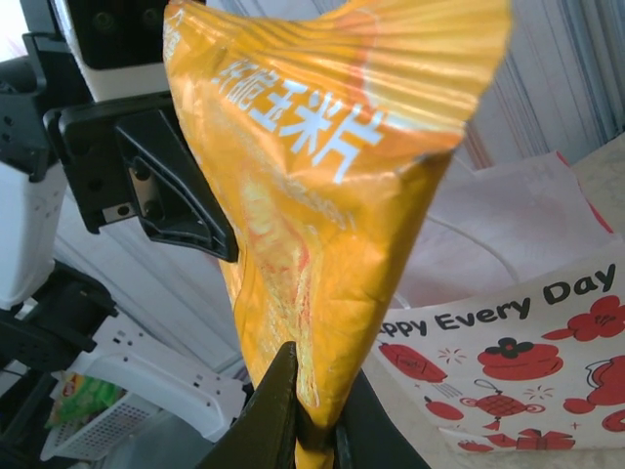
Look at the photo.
Taking depth into account, pixel column 92, row 447 and the white basket at pixel column 108, row 411 are 4.4 inches apart.
Straight-line distance, pixel column 415, row 414 to pixel column 153, row 376: 13.0 inches.
The range from the camera to pixel column 92, row 447 is 33.6 inches.
From where the picture was taken, the white basket at pixel column 108, row 411 is about 32.5 inches away.
Of pixel column 569, row 442 and pixel column 415, row 414, the one nearer the lens is pixel column 569, row 442.
The range from the camera to pixel column 108, row 435 is 33.5 inches.
